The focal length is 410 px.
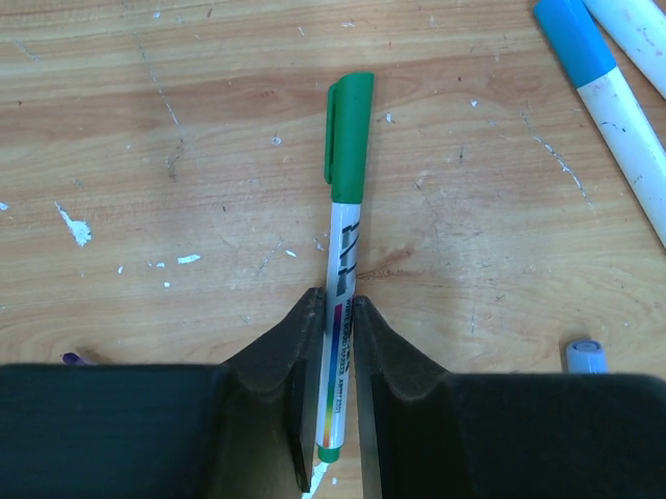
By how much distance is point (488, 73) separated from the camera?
0.136 meters

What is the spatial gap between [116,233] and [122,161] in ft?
0.087

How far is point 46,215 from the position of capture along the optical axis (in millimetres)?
148

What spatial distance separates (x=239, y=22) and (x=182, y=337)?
0.378ft

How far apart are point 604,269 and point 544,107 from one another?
0.063 m

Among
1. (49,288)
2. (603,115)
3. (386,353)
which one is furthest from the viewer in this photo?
(49,288)

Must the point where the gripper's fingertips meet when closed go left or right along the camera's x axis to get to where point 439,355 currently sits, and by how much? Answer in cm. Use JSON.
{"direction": "right", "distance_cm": 3.9}

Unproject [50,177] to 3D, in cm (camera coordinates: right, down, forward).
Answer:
(-10.5, -2.8, 14.5)

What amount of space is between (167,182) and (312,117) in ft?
0.187

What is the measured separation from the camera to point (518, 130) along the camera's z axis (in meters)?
0.140

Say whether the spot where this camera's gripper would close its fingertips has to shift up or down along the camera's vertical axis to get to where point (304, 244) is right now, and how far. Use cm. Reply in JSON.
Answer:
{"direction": "up", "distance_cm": 2.2}

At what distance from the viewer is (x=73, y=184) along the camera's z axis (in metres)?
0.146

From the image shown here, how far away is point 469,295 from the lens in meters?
0.151

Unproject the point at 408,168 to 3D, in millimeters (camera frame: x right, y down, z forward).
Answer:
(24, -30, 143)

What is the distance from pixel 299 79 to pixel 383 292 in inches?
3.19

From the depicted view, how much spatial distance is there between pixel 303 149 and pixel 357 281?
0.168 ft

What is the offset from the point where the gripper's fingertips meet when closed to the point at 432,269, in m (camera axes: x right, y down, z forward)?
(0.035, -0.012, 0.000)

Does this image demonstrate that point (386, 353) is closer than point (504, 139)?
Yes

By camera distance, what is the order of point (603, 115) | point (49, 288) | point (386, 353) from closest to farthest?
point (386, 353)
point (603, 115)
point (49, 288)

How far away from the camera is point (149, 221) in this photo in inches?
5.83

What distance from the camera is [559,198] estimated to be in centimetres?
14.4

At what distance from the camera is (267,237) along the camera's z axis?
0.487 ft

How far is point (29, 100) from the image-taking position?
0.460 ft

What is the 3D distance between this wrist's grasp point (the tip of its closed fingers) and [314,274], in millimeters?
13

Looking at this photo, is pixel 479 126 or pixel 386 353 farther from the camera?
pixel 479 126

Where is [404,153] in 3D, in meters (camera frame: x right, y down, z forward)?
(0.023, -0.035, 0.142)
